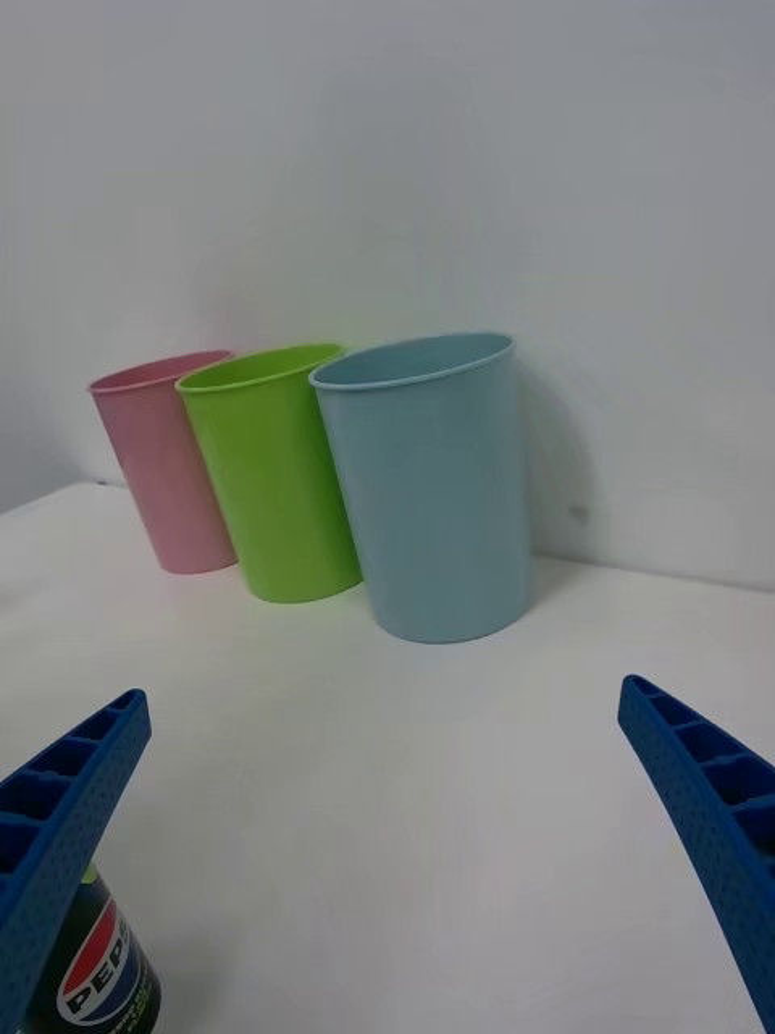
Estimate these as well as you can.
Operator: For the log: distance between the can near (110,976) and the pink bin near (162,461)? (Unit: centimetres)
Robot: 49.6 cm
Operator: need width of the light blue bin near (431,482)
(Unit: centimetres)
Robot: 14.7 cm
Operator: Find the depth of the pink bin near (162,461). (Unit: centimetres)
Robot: 67.5 cm
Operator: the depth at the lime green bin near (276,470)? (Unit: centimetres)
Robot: 57.4 cm
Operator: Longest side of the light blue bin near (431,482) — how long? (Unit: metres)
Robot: 0.266 m
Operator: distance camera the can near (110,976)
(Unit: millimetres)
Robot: 269 mm
